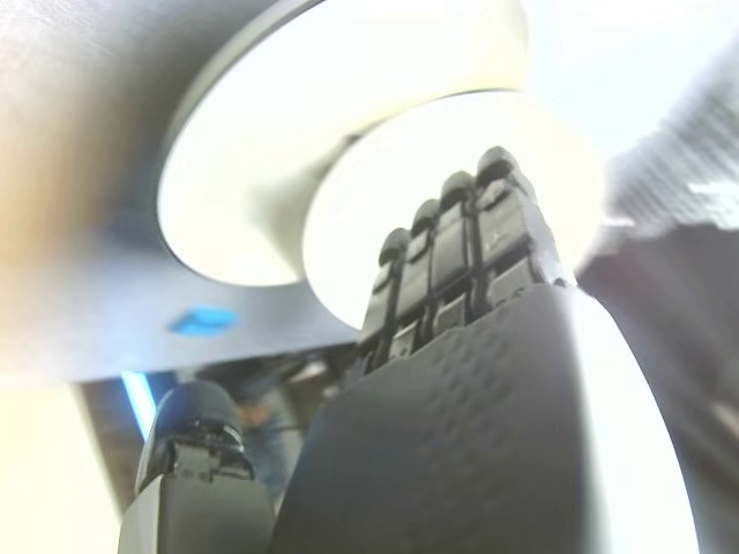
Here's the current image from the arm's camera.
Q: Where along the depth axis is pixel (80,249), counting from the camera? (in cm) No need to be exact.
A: 17
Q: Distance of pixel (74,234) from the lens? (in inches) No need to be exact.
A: 6
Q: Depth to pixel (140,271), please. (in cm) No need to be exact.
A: 21
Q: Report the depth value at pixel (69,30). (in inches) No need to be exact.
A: 4
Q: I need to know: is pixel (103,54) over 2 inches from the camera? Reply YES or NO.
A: YES.
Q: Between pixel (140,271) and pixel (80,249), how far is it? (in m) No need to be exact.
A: 0.04
